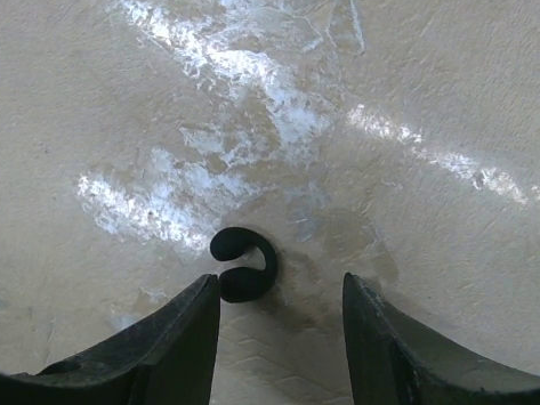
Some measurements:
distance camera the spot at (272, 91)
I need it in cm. about 15.8 centimeters
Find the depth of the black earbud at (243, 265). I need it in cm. about 16.4 centimeters
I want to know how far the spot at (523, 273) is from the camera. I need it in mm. about 146 millimeters
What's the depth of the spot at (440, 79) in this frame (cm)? about 14.8 centimeters
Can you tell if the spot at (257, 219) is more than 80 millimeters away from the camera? yes
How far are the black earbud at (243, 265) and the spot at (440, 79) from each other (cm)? about 9.3 centimeters
